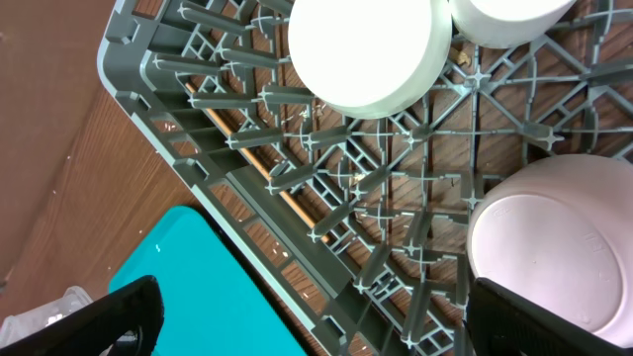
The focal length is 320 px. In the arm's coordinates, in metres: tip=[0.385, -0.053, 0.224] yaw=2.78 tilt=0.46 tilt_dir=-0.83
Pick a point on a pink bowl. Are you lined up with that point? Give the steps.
Pink bowl: pixel (550, 247)
Where the gripper would land: (414, 166)
Gap right in the picture ≈ 0.089 m
Gap up in the picture ≈ -0.022 m
Picture right, in the arm's axes = (cos(yaw), sin(yaw)) = (cos(2.78), sin(2.78)) = (-0.935, 0.354)
Picture up, in the arm's axes = (-sin(yaw), cos(yaw)) = (-0.354, -0.935)
Move = gap right × picture right + gap up × picture up = 0.089 × (-0.935, 0.354) + (-0.022) × (-0.354, -0.935) = (-0.075, 0.052) m
Goal = tip + move = (0.385, -0.053) + (-0.075, 0.052) = (0.310, -0.001) m
Length of the move = √((-0.075)² + 0.052²) = 0.091 m
Lined up (within 0.02 m)? 0.091 ≥ 0.02, so no
